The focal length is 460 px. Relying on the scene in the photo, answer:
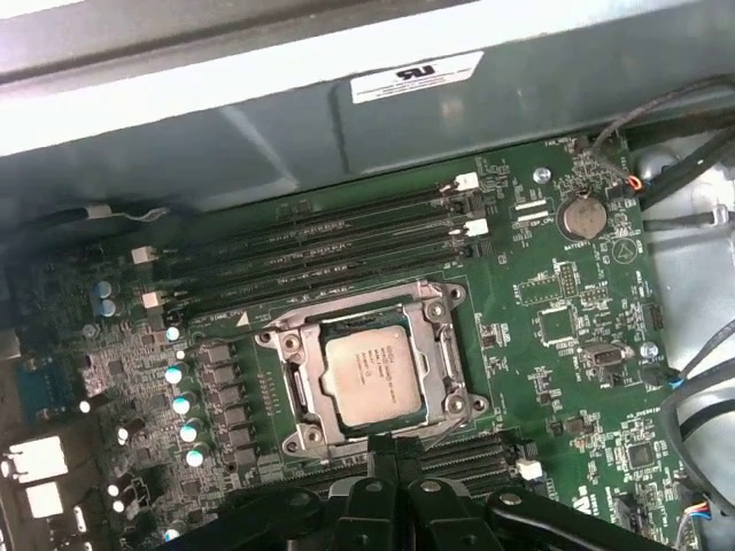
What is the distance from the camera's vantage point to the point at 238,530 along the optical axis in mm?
94

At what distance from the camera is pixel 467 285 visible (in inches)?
8.73

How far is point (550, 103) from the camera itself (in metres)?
0.16

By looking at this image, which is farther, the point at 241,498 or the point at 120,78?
the point at 241,498

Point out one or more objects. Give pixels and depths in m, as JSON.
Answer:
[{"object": "metal-framed socket", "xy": [442, 310], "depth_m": 0.215}, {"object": "cpu", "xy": [368, 374], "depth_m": 0.215}, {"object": "green motherboard", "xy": [563, 310], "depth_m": 0.223}]

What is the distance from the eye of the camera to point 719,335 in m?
0.17

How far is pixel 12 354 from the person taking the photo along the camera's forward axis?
196mm

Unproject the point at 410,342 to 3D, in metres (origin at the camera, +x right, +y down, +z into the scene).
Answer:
(0.020, 0.029, 0.216)

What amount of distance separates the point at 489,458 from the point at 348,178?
15.3 centimetres

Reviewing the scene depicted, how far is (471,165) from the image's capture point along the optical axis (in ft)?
0.72

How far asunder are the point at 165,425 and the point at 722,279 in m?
0.30

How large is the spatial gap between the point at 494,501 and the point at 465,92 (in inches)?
4.22

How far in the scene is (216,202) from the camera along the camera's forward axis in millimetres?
214

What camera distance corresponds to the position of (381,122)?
0.14 m

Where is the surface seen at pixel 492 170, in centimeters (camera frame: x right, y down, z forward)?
(6.0, -5.3, 21.9)

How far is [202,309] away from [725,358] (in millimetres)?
272

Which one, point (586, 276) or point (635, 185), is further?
point (586, 276)

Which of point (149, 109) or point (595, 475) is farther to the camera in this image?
point (595, 475)
